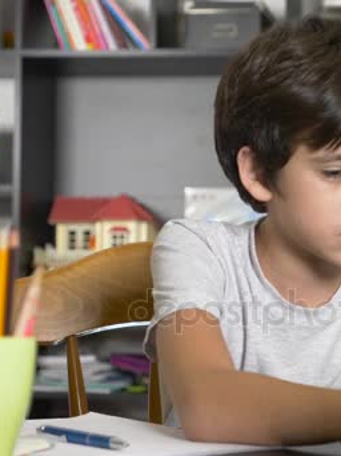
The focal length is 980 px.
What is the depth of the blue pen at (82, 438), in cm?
82.9
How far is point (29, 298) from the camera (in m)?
0.60
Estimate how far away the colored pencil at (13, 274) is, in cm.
58.3
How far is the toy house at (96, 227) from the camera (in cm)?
276.0
